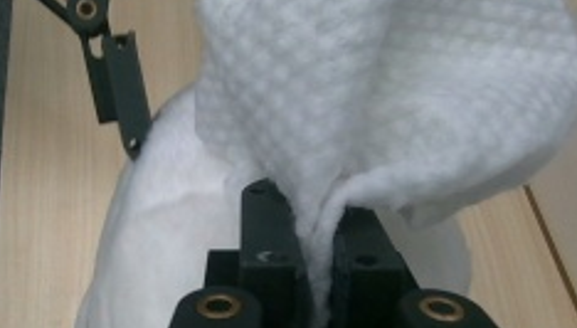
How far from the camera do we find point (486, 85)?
0.10 meters

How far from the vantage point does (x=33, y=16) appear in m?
0.40

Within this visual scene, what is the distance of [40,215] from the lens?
12.91 inches

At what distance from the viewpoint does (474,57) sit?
9.8cm

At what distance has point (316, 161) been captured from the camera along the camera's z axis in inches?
3.50

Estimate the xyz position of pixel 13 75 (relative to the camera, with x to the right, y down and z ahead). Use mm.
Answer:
(-198, -64, 372)

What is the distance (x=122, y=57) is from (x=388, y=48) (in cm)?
7.8

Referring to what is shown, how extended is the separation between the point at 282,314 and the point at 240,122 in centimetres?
3.9

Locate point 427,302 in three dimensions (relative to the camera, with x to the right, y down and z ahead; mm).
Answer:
(18, 18, 72)

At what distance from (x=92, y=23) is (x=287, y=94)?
0.07m

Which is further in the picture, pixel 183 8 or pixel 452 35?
pixel 183 8

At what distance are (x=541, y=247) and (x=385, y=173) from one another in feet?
1.03

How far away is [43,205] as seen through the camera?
0.33m

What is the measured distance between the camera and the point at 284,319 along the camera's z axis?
76 mm

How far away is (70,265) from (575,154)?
0.31 m

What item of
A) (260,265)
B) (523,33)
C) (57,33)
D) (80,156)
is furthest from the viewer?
(57,33)

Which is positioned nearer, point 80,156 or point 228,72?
point 228,72

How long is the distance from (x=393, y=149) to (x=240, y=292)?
3.8cm

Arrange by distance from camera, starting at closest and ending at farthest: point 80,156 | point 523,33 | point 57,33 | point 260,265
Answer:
point 260,265 → point 523,33 → point 80,156 → point 57,33

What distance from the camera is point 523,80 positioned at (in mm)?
98

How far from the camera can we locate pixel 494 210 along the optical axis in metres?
0.37

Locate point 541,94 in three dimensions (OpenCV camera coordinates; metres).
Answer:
(0.044, -0.012, 0.097)
